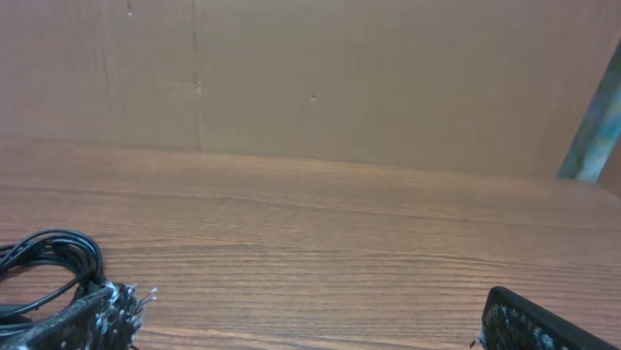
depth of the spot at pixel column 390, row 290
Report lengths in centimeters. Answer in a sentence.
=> The z-distance from the camera to the spot at pixel column 390, row 290 is 35.8 cm.
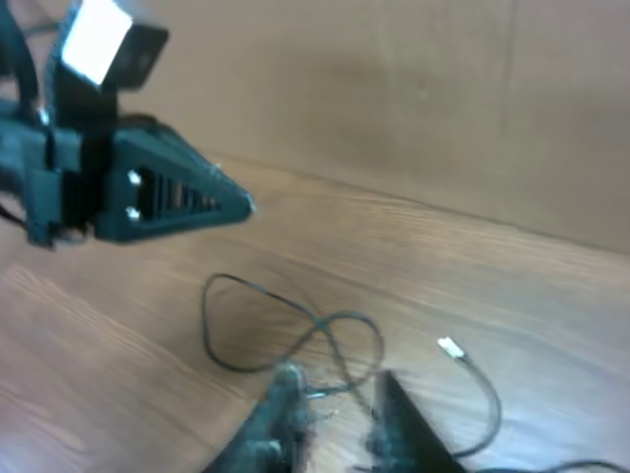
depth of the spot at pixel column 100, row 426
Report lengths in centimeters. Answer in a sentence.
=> The z-distance from the camera to the spot at pixel column 100, row 426 is 64.5 cm.
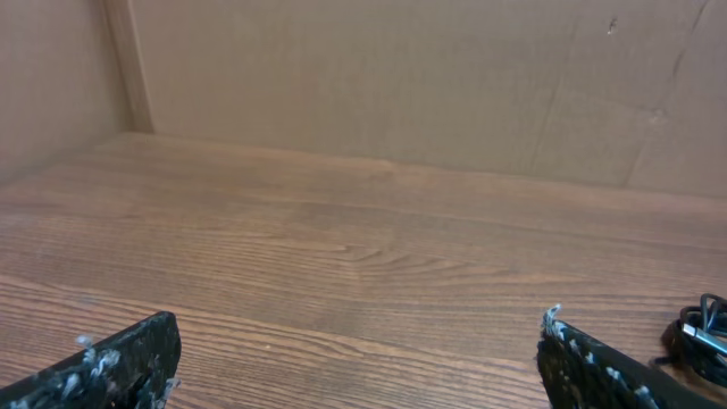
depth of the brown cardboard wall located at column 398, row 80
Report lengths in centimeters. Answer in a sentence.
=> The z-distance from the camera to the brown cardboard wall located at column 398, row 80 is 56.5 cm.
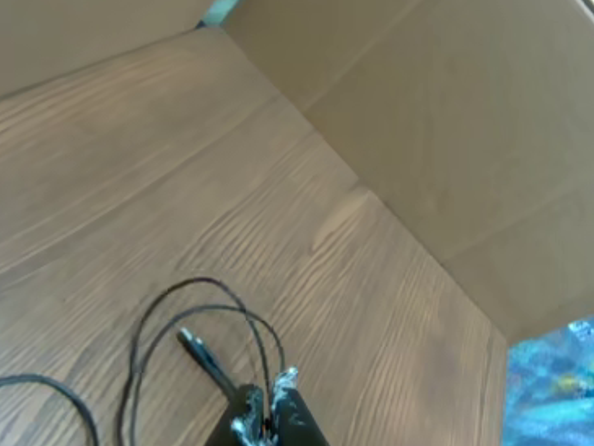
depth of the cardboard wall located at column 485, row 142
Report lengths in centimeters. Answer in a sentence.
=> The z-distance from the camera to the cardboard wall located at column 485, row 142 is 85.9 cm.
